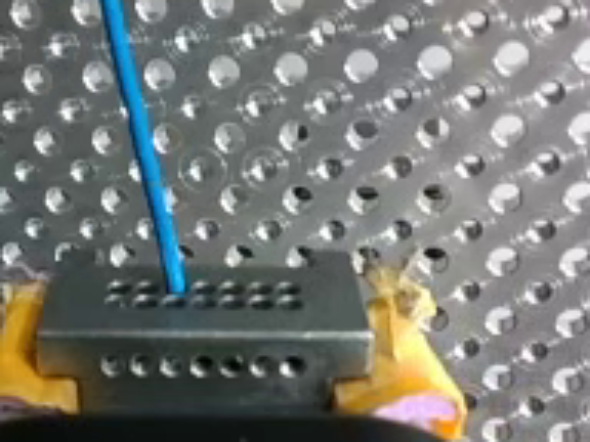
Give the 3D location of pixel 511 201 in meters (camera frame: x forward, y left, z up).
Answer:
(0.276, -0.062, 0.006)

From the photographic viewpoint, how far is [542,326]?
288mm

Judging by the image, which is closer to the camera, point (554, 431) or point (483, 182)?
point (483, 182)

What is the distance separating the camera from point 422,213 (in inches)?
11.03

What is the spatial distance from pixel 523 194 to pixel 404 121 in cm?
4.0

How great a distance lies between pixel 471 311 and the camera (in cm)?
29.0

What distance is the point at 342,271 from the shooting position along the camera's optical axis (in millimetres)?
133

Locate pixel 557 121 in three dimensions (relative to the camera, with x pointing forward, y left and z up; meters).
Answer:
(0.264, -0.072, 0.027)

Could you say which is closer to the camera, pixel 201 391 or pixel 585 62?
pixel 201 391

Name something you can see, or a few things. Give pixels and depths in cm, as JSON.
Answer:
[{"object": "connector", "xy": [207, 302], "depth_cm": 12.5}, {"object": "desk", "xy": [551, 118], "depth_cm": 26.4}]

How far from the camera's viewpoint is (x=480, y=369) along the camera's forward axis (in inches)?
11.70

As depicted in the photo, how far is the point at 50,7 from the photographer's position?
274 mm

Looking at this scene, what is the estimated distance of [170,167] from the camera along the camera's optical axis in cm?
28.7

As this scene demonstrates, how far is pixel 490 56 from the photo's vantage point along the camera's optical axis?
0.260 m

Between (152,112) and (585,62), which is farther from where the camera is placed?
(152,112)

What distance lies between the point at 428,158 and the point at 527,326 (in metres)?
0.062

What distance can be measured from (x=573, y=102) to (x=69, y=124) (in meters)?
0.148

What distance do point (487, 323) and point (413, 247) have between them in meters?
0.034
